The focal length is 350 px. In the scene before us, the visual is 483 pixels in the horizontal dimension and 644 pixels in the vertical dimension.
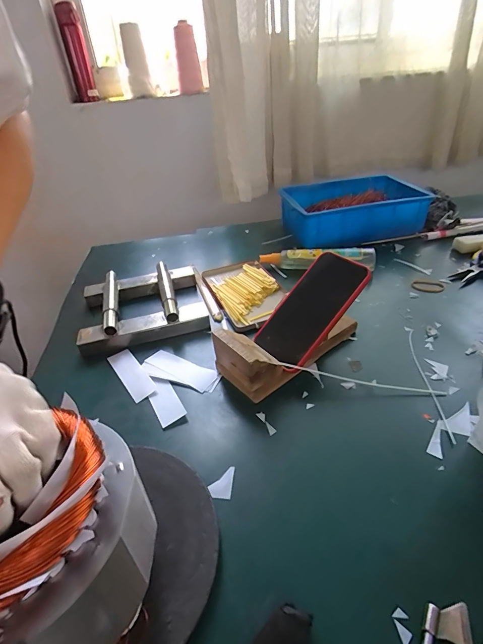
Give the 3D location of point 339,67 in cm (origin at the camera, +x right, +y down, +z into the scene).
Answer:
(26.3, -68.8, 95.5)

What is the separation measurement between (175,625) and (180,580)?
0.091 feet

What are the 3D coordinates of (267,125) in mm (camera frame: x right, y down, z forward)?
(73, -550, 991)

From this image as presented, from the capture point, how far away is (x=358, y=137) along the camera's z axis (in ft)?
3.576

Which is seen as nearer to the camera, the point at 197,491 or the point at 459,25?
the point at 197,491

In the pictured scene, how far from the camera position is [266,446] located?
0.387 m

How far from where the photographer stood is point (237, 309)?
1.902ft

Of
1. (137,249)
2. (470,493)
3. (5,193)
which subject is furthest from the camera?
(137,249)

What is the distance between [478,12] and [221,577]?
4.023 ft

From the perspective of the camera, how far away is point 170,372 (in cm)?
48.0

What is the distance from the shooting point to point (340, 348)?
0.501m

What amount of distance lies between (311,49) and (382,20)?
0.245 meters

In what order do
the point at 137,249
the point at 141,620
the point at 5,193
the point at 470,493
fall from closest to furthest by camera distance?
the point at 141,620, the point at 5,193, the point at 470,493, the point at 137,249

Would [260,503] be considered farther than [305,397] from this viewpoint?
No

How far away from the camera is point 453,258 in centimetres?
68.7

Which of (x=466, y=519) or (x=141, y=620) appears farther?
(x=466, y=519)

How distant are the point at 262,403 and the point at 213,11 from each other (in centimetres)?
73.2

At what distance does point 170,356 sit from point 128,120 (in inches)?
34.94

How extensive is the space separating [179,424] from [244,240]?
54.3 centimetres

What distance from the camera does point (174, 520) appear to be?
311 mm

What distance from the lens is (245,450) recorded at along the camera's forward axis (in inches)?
15.06

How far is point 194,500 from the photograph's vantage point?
0.324m

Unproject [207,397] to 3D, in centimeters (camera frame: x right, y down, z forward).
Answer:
(-4.2, 9.5, 44.8)
